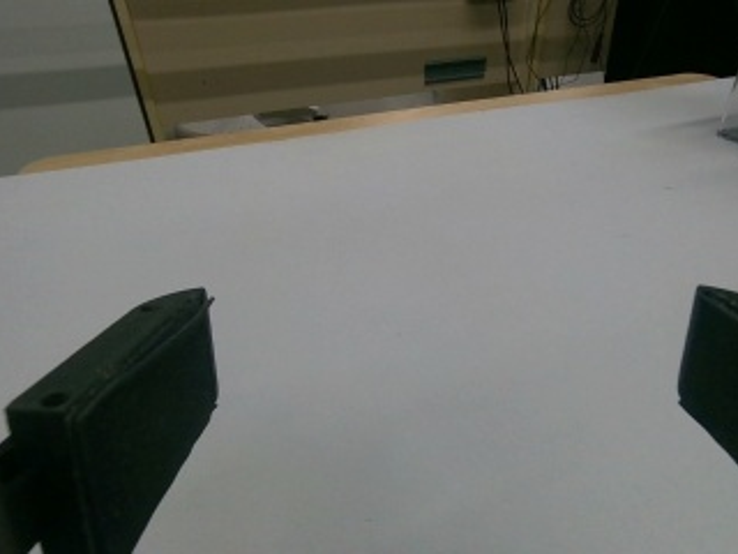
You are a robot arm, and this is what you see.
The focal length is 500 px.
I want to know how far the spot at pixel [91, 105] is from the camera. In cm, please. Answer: 126 cm
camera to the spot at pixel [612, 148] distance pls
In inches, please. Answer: 15 in
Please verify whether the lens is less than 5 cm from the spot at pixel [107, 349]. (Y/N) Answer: N
